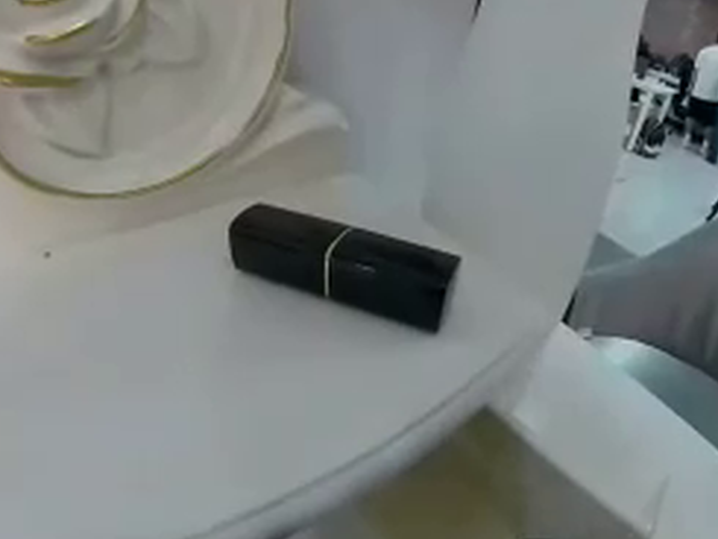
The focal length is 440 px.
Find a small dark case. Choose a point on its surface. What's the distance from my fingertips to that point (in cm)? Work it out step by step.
Where the fingertips would meet: at (438, 537), depth ≈ 11.0 cm
Small dark case: at (361, 270), depth ≈ 13.0 cm
Ahead = object depth − fingertip depth = 13.0 − 11.0 = 2.0 cm
Right of the fingertips ≈ -2.2 cm
Down from the fingertips ≈ -7.2 cm
Total distance = √(ahead² + right² + down²) = √(2.0² + (-2.2)² + (-7.2)²) = 7.8 cm
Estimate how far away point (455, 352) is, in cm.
13.3
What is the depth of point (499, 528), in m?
0.18
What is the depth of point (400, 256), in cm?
13.0
